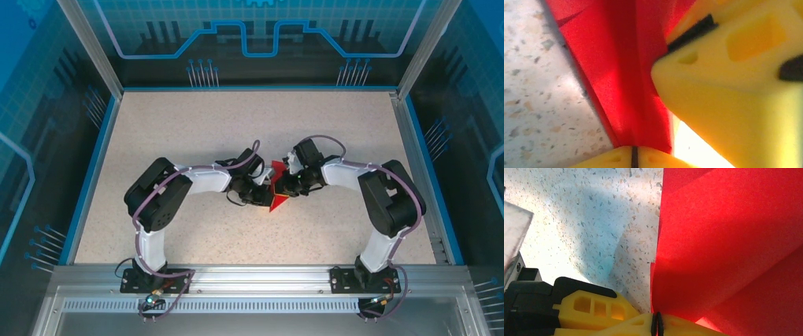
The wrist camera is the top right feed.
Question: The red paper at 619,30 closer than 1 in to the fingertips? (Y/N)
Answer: N

